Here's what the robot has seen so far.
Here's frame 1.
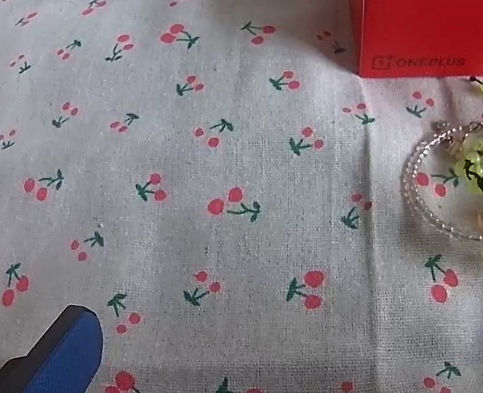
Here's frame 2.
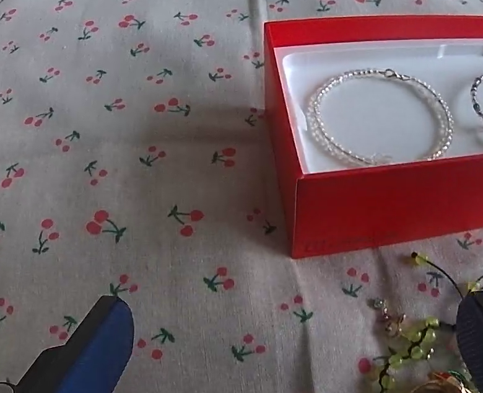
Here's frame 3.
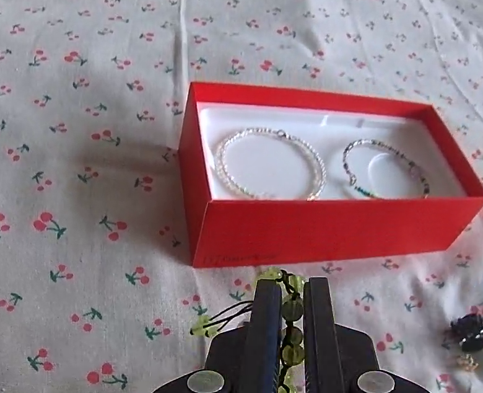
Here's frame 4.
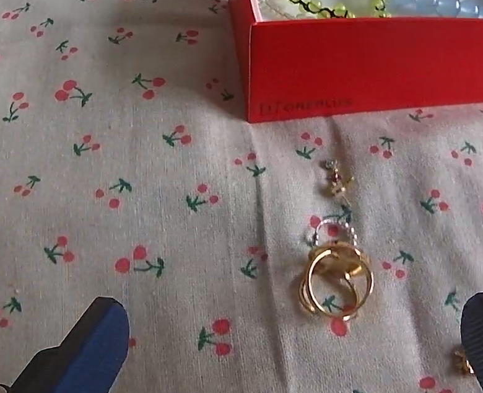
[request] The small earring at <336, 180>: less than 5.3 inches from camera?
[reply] No.
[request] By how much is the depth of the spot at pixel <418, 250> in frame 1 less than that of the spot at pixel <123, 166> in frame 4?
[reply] 1.4 inches.
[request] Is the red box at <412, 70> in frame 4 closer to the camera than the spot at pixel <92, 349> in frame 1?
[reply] No.
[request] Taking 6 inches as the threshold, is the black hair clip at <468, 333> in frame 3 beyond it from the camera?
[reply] Yes.
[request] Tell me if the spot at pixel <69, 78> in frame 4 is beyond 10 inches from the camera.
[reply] No.
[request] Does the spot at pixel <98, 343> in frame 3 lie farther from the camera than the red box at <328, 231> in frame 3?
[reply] No.
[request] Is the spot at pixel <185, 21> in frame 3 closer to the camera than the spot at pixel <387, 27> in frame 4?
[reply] No.
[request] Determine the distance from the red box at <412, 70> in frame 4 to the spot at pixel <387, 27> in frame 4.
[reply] ~1.2 inches.
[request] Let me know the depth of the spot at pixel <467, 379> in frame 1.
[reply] ~4.8 inches.
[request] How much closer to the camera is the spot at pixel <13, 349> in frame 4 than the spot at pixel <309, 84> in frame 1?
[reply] 1.2 inches.
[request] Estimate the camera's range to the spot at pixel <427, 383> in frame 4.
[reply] ~5.8 inches.
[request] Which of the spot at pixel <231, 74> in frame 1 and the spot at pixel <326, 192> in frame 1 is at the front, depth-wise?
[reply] The spot at pixel <326, 192> in frame 1.
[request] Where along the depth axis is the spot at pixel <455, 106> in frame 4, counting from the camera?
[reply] ~8.2 inches.
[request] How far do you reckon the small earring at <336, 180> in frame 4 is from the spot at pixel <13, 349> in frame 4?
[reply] ~5.9 inches.
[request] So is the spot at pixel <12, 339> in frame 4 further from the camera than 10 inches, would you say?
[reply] No.
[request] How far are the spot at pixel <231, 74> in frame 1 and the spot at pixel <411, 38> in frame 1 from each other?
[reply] ~3.0 inches.
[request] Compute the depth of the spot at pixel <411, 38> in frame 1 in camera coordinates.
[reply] ~6.5 inches.
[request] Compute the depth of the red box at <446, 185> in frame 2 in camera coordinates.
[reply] ~6.4 inches.
